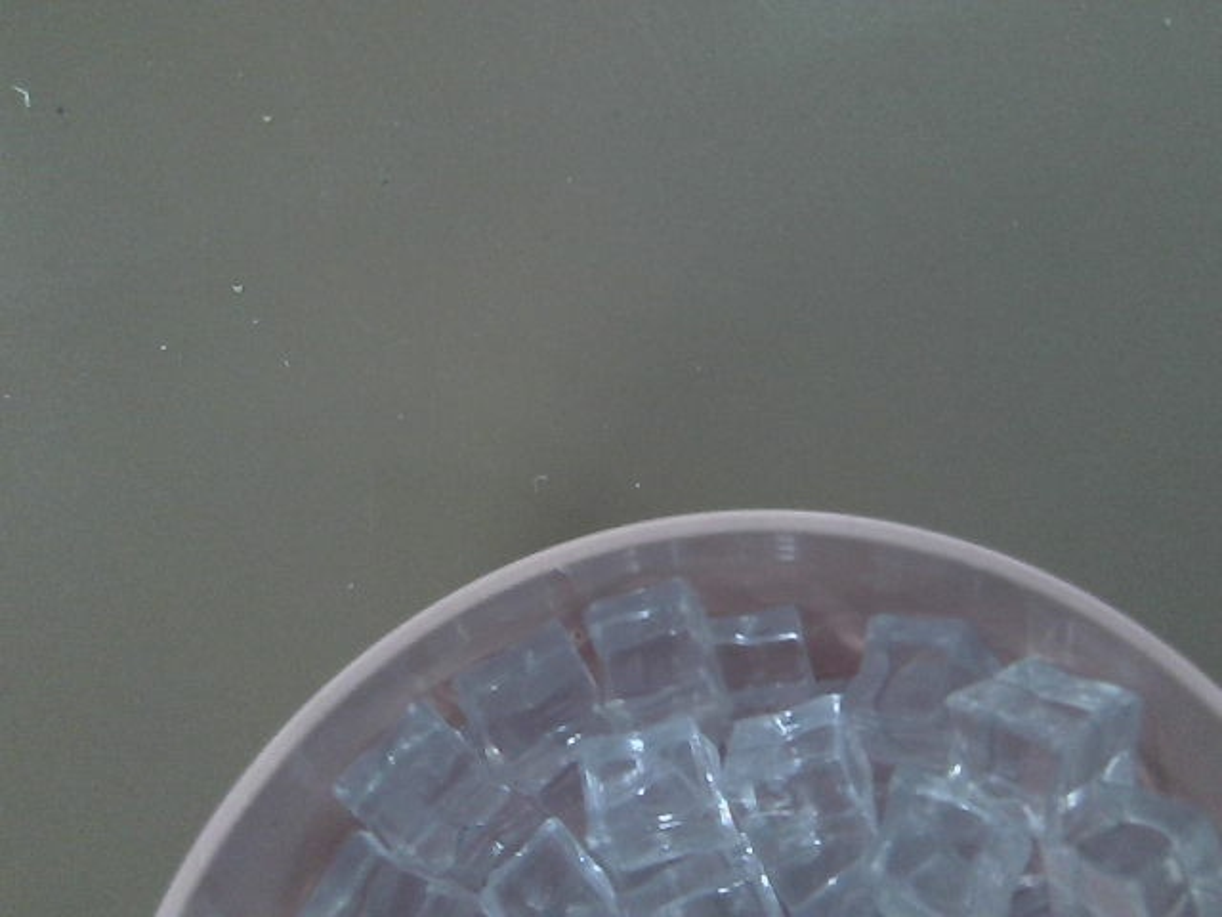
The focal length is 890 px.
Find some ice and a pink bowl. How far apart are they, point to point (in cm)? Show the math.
Ice: pixel (919, 660), depth ≈ 16.8 cm
Pink bowl: pixel (846, 568), depth ≈ 15.5 cm
Difference in the image plane ≈ 2.6 cm
Depth difference = 16.8 - 15.5 = 1.3 cm
Distance = √(difference in the image plane² + depth difference²) = √(2.6² + 1.3²) = 2.9 cm
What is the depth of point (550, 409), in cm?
23.6
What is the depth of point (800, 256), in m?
0.24
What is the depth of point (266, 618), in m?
0.23
